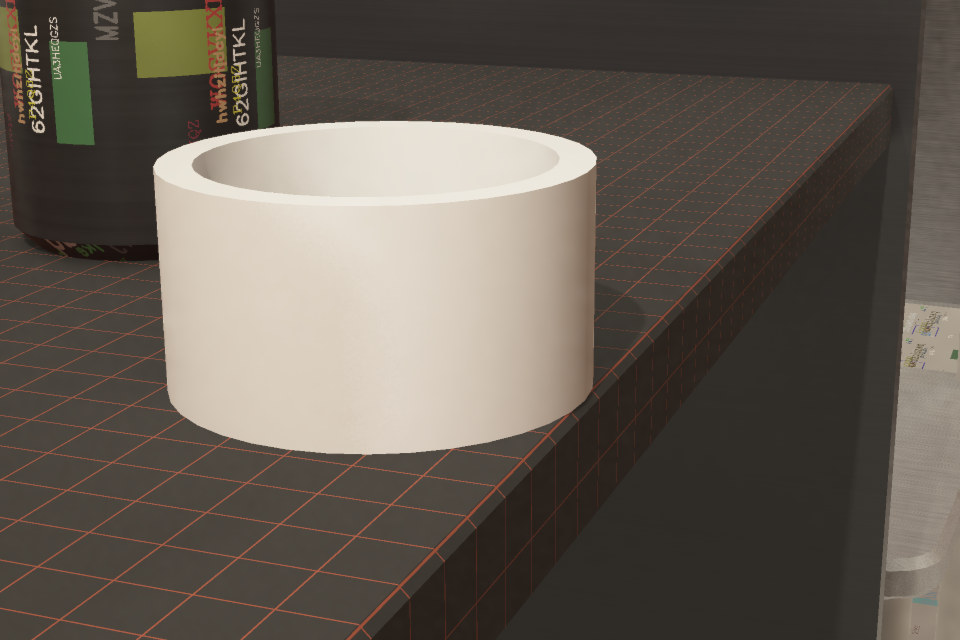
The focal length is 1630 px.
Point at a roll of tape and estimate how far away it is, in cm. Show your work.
Position in the image: (377, 283)
Edge pixels: (161, 287), (594, 287)
Apparent span = 594 − 161 = 433 px
Physical span ≈ 8.7 cm
Distance from the camera = focal length × physical span / apparent span = 1630 × 8.7 / 433 = 32.8 cm
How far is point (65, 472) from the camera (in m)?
0.30
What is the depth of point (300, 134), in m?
0.37
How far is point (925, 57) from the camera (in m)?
1.34
